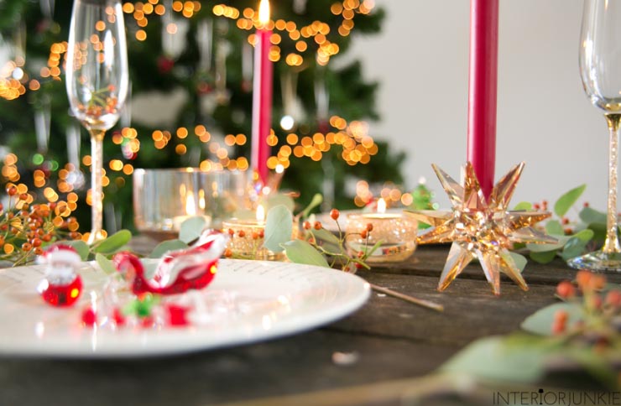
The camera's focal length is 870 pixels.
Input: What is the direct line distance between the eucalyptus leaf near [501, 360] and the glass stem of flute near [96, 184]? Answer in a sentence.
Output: I get 53.7 cm.
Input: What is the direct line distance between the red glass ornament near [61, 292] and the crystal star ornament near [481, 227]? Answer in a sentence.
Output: I get 29.8 cm.
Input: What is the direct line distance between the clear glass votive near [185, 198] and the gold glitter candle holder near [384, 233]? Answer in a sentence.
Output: I get 25.3 cm.
